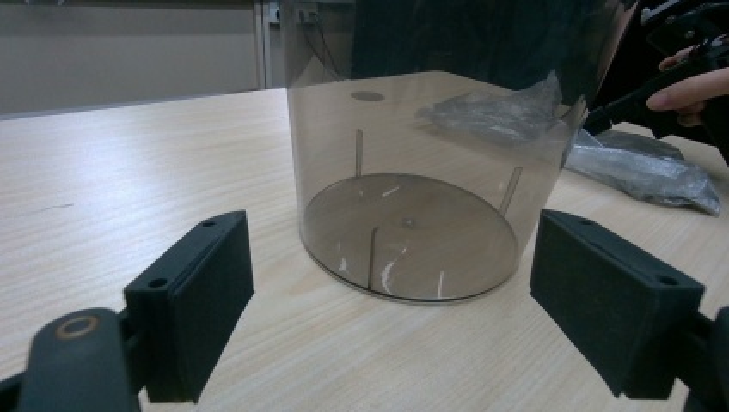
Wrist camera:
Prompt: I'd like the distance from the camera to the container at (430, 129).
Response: Around 5.7 in

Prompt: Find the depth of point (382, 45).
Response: Around 5.2 in

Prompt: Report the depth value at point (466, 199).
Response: Around 6.4 in

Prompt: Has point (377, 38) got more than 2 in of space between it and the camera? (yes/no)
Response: Yes

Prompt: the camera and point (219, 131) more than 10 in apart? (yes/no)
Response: Yes

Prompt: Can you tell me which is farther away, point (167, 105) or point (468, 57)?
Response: Point (167, 105)

